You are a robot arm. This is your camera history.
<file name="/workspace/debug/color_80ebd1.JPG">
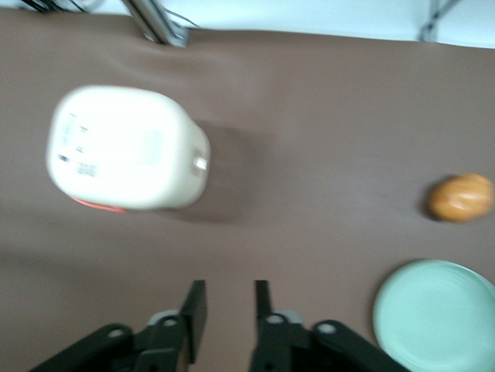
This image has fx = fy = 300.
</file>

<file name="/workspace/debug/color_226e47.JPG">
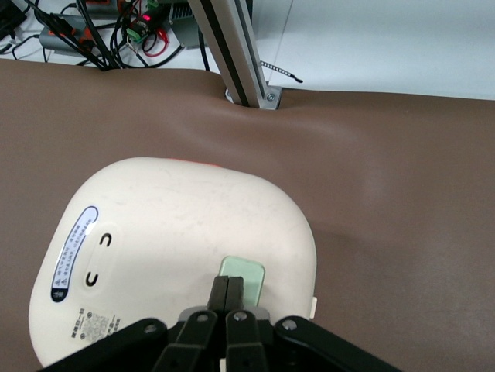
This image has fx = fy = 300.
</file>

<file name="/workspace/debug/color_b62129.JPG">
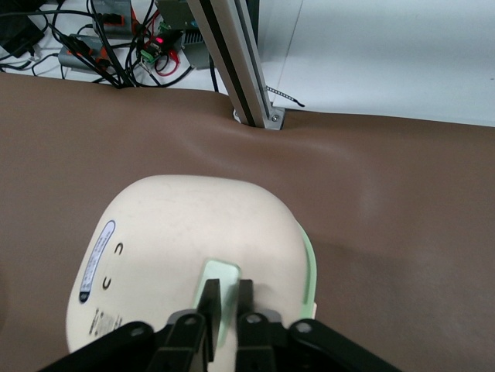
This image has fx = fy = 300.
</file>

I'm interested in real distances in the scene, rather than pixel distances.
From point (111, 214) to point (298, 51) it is 43.0 cm.
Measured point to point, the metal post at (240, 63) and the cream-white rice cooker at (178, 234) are 21.7 cm apart.
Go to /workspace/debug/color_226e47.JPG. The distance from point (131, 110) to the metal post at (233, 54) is 23.0 cm.
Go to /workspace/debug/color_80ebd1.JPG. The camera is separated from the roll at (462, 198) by 46.1 cm.
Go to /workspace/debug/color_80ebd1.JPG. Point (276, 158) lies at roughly 55.0 cm from the camera.
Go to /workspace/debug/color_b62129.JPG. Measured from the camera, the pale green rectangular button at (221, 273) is 17.1 cm away.
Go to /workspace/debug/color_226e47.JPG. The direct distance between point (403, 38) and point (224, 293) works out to 44.6 cm.
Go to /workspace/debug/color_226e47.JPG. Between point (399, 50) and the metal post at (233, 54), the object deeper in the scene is point (399, 50).
